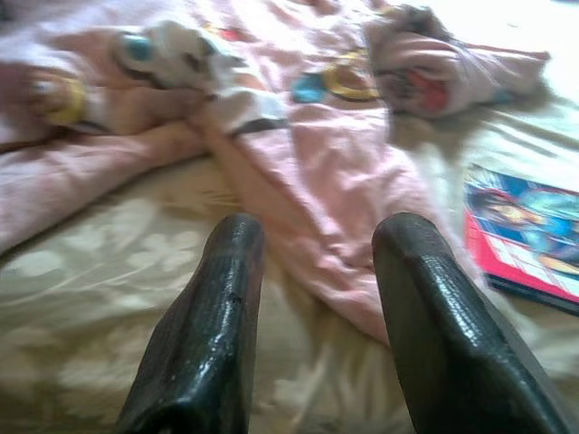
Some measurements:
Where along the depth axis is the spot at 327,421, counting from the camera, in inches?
9.4in
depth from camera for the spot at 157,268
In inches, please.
10.6in
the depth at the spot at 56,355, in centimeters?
24.5cm
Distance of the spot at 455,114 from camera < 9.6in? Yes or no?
no
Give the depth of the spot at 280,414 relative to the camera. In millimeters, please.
240mm
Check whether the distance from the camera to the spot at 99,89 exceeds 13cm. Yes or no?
yes
